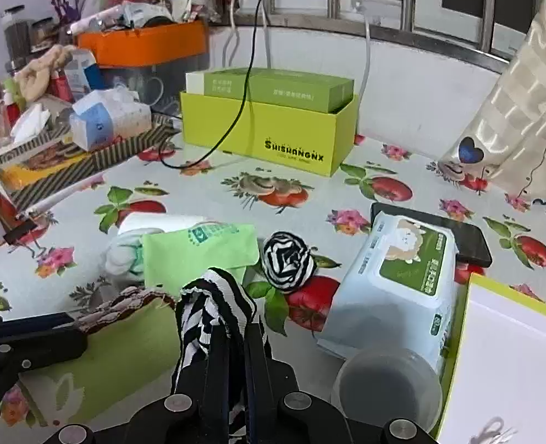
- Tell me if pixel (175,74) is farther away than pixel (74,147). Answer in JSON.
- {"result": true}
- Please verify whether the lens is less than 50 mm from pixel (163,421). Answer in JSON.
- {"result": false}
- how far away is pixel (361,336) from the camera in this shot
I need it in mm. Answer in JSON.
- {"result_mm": 227}
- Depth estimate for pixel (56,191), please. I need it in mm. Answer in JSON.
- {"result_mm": 451}
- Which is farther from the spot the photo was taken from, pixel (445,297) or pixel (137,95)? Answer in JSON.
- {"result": "pixel (137,95)"}
